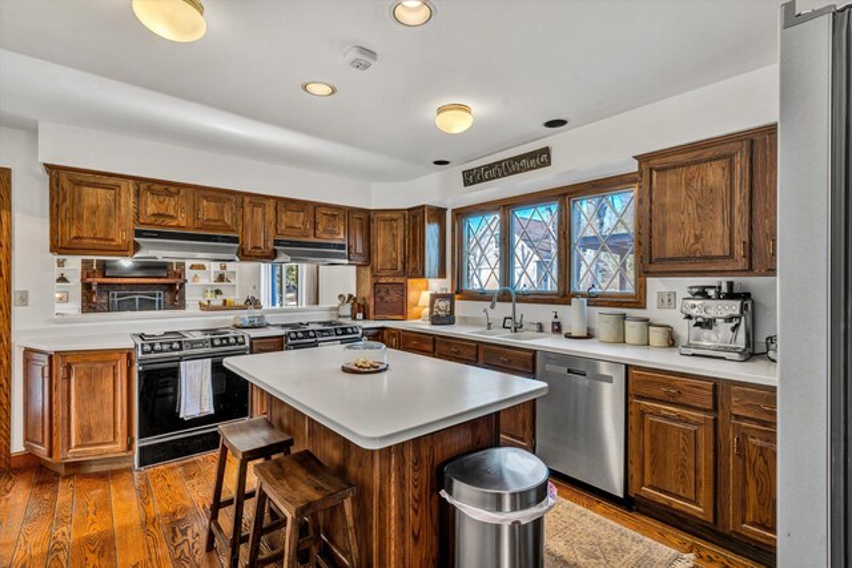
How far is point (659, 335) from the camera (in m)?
2.766
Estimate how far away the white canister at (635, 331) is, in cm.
287.1
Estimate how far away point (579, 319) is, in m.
3.246
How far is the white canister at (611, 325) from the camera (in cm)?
297.7
